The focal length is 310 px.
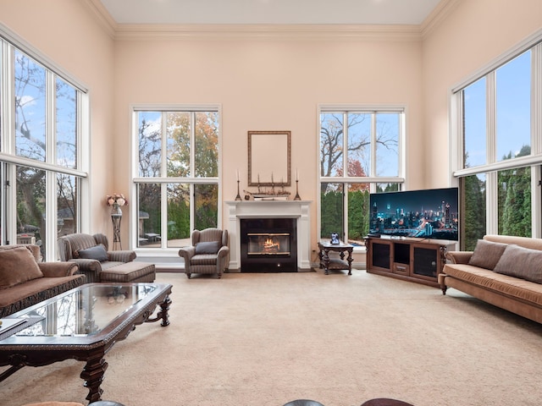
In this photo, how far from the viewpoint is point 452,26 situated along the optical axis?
5.76 metres

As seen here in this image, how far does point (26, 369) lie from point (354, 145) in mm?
6413

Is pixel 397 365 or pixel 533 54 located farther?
pixel 533 54

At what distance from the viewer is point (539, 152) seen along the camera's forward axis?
404cm

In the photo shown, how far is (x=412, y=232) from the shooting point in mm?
5527

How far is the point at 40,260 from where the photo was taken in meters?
3.92

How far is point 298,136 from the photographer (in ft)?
21.9

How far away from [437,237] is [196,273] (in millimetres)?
4301

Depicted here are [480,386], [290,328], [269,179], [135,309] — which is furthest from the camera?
[269,179]

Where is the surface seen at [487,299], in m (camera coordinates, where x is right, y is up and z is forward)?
(2.59, -1.16, 3.71)

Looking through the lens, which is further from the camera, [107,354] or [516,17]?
[516,17]

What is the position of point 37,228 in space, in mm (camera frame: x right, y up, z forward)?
(-3502, -388, 4660)

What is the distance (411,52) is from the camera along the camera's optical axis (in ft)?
22.2

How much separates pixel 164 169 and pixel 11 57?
3.14 meters

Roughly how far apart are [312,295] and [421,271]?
2.08m

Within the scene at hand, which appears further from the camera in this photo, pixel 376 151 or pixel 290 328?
pixel 376 151

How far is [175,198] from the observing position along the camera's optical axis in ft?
22.4

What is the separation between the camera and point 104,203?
249 inches

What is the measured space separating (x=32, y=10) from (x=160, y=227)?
4.15m

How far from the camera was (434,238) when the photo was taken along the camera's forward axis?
208 inches

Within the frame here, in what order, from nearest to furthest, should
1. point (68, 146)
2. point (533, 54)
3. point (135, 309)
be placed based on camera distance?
point (135, 309) < point (533, 54) < point (68, 146)

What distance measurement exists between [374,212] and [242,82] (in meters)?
3.90

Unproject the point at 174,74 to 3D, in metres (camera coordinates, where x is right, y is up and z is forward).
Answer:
(-2.08, 2.75, 6.66)
